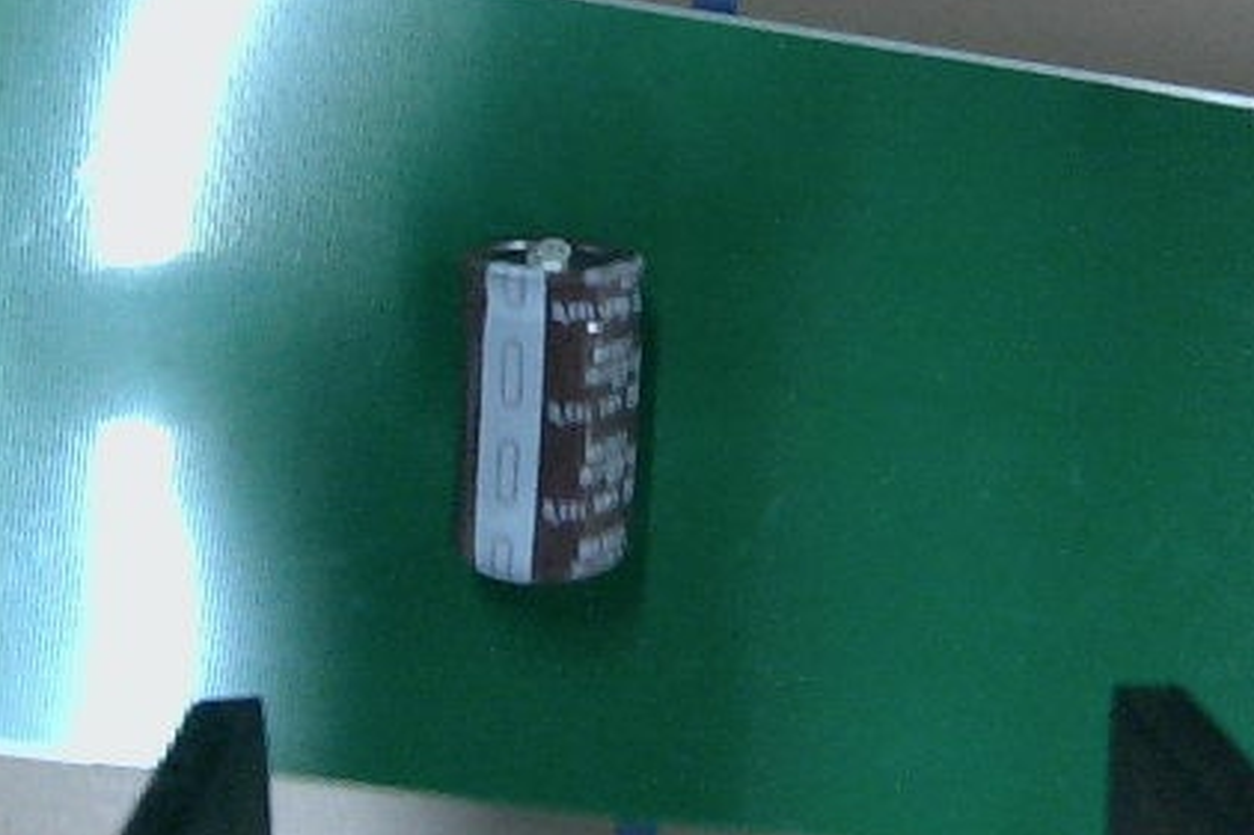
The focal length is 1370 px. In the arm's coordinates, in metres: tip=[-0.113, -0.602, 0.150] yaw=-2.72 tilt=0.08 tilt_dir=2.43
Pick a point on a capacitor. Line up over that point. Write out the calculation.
Capacitor: pixel (551, 438)
Where the gripper would land: (626, 484)
Offset right in the picture ≈ -0.013 m
Offset up in the picture ≈ 0.010 m
Picture right, in the arm's axes = (cos(yaw), sin(yaw)) = (cos(-2.72), sin(-2.72)) = (-0.912, -0.409)
Picture up, in the arm's axes = (-sin(yaw), cos(yaw)) = (0.409, -0.912)
Move = offset right × picture right + offset up × picture up = -0.013 × (-0.912, -0.409) + 0.010 × (0.409, -0.912) = (0.016, -0.004) m
Goal = tip + move = (-0.113, -0.602) + (0.016, -0.004) = (-0.097, -0.606) m
Length of the move = √(0.016² + (-0.004)²) = 0.016 m
Already lined up (within 0.02 m)? 0.016 < 0.02, so yes
